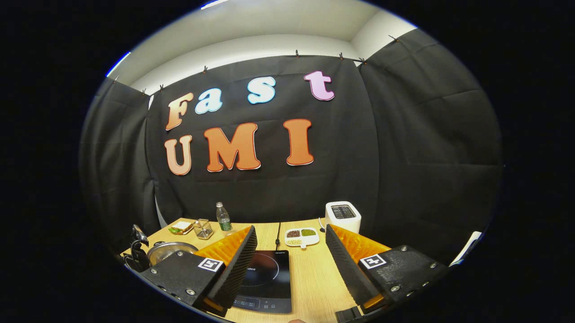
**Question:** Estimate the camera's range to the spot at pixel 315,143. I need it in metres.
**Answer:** About 0.80 metres.

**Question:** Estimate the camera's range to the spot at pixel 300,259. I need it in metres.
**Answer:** About 0.41 metres.

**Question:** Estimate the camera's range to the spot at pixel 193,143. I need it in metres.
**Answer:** About 0.78 metres.

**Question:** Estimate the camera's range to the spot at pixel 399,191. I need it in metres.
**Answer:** About 0.62 metres.

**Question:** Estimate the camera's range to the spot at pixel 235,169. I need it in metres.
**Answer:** About 0.80 metres.

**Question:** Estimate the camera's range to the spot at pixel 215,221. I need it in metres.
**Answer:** About 0.82 metres.

